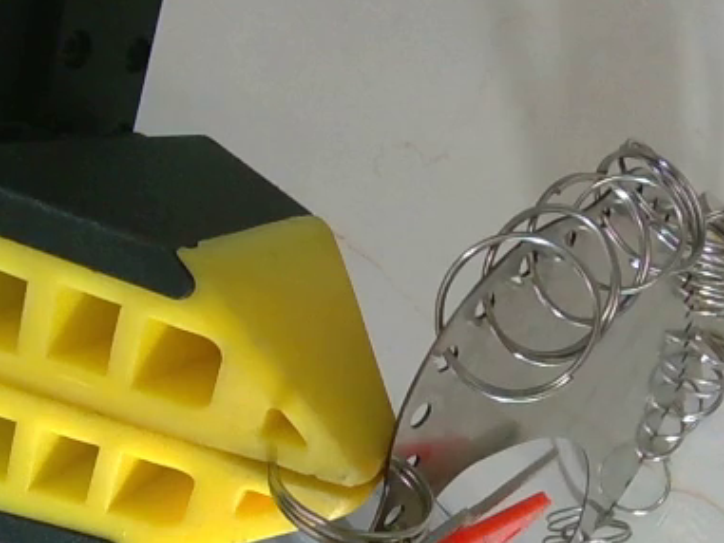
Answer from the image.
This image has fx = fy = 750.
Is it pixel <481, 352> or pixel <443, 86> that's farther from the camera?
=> pixel <443, 86>
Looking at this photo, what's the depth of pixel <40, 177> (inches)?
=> 3.7
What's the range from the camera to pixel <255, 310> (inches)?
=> 3.6
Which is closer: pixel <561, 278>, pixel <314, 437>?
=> pixel <314, 437>
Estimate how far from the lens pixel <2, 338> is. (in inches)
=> 3.8
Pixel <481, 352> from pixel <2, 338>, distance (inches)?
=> 2.6
